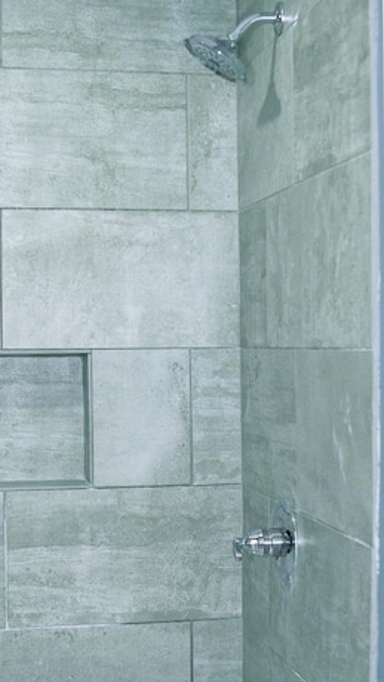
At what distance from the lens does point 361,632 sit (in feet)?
6.30

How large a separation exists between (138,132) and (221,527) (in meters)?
0.98

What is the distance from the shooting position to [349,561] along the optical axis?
1991 mm

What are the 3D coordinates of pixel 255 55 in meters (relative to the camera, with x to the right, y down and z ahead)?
(0.14, -0.64, 2.61)

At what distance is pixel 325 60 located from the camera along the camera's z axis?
82.6 inches

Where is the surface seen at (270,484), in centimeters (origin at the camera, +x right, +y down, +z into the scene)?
(17, 32, 256)

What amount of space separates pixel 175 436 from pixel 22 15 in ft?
3.50

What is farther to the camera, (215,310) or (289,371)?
(215,310)

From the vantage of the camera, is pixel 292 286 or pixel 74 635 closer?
pixel 292 286

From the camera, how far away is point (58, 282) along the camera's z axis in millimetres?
2749

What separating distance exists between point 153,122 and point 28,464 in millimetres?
883

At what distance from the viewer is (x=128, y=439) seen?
2786 millimetres

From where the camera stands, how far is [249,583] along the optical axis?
2750 millimetres

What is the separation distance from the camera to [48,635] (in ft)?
9.02

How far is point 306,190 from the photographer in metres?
2.24

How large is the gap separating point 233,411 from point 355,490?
0.89 meters

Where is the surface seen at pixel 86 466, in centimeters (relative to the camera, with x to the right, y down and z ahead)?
(-26, 31, 283)

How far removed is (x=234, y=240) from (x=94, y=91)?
493 mm

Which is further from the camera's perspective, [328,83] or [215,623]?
[215,623]

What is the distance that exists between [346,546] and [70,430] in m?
1.02

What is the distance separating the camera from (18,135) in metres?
2.74
